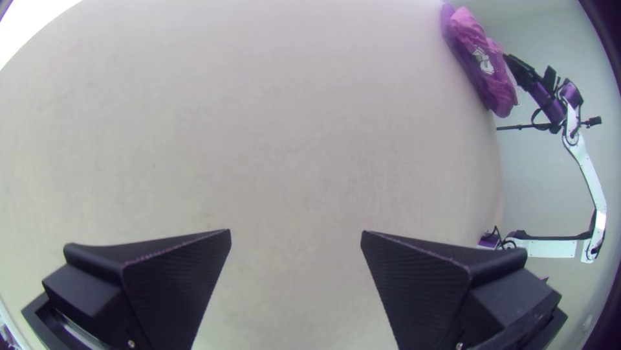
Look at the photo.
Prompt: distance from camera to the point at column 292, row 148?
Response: The depth is 21.3 cm.

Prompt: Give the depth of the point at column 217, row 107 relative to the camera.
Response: Depth: 18.5 cm.

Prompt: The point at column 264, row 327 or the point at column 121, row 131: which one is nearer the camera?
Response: Going with the point at column 121, row 131.

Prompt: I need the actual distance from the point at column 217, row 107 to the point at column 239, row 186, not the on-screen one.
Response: ~7.4 cm

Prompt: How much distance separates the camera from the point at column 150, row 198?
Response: Its depth is about 16.3 cm.

